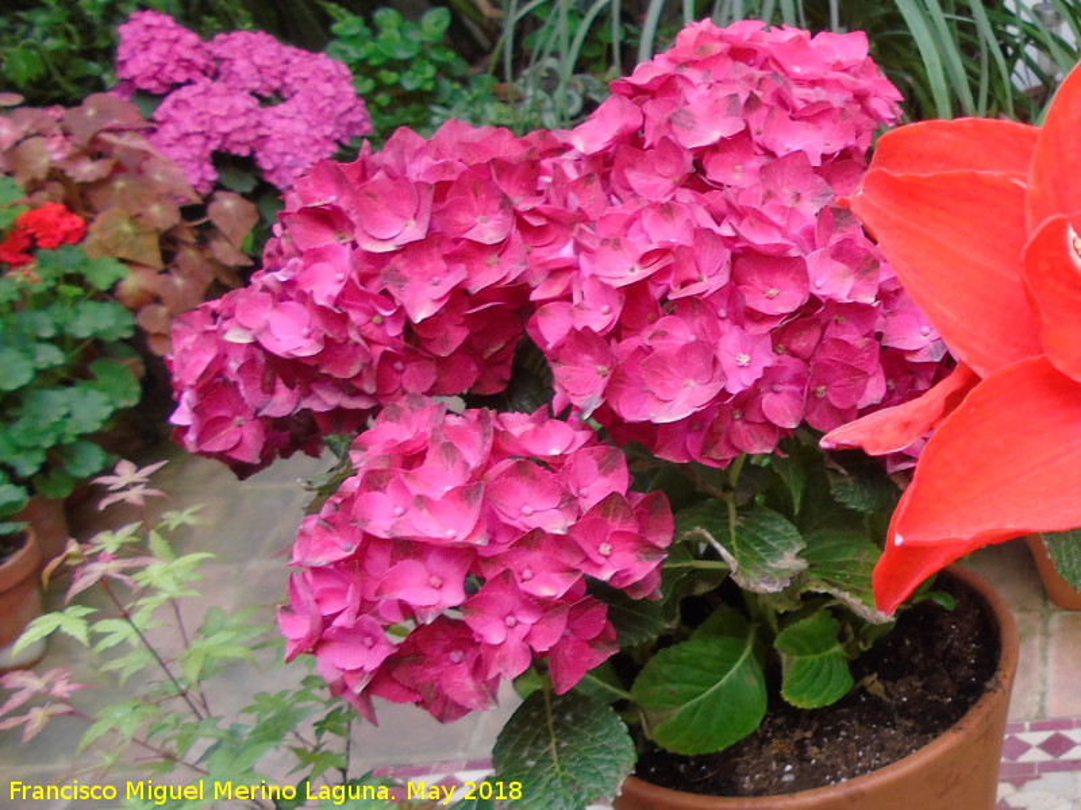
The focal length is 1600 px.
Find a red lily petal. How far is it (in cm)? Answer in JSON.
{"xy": [957, 257], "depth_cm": 40.6}
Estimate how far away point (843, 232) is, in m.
0.574
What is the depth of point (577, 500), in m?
0.574
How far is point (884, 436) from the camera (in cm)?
41.5
